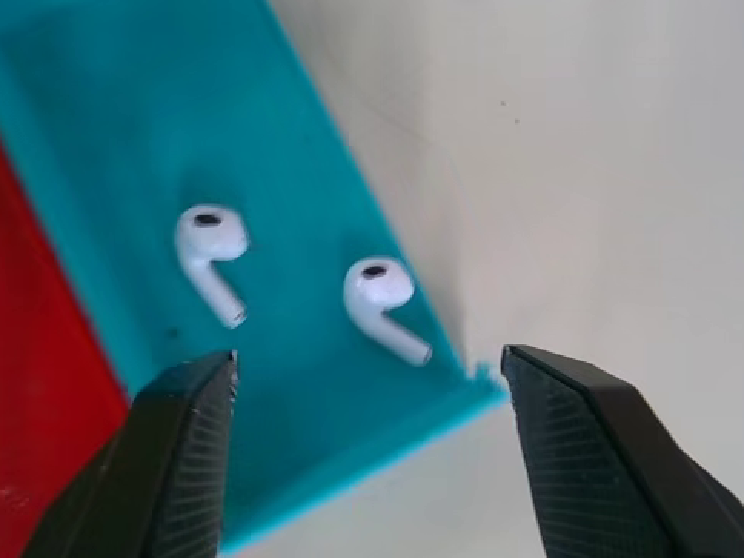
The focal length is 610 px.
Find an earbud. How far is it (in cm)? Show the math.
Position in the image: (377, 286)
Endpoints: (369, 259), (395, 352)
Apparent size = √((395 - 369)² + (352 - 259)²) = 97 px
True size ≈ 2.6 cm
Distance = focal length × true size / apparent size = 610 × 2.6 / 97 = 16.4 cm
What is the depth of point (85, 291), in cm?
15.0
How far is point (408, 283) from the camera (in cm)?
16.7
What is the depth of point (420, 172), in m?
0.187
